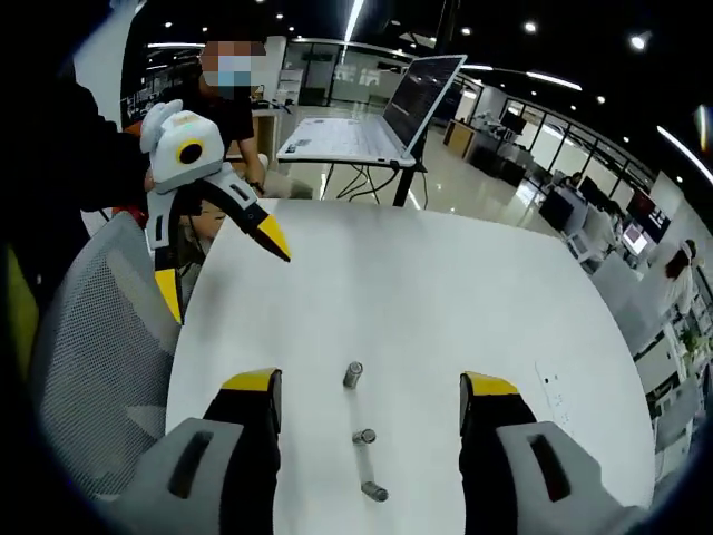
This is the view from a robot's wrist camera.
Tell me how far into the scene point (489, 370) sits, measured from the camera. 0.308 meters
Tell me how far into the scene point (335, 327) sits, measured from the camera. 0.318 meters
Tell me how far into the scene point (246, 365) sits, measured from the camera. 0.251 meters
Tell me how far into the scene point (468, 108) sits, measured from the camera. 4.465 meters
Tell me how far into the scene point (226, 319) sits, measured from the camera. 0.286 meters
